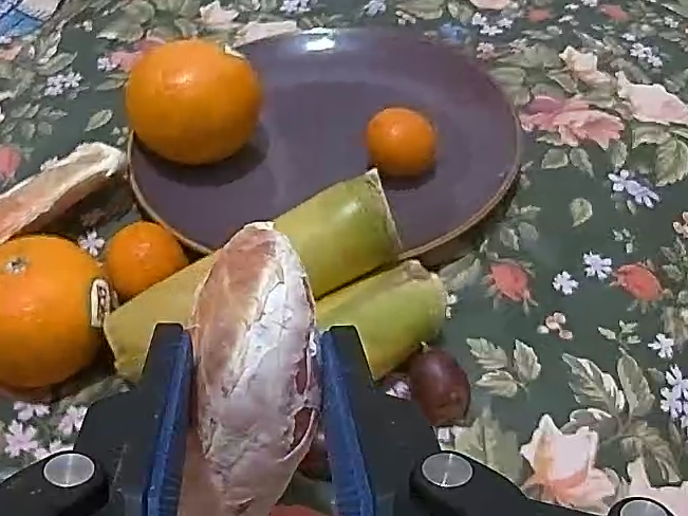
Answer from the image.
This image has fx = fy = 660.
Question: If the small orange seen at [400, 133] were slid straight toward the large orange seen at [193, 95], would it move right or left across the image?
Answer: left

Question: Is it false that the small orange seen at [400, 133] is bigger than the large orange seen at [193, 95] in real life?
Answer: yes

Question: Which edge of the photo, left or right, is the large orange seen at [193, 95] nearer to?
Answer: left

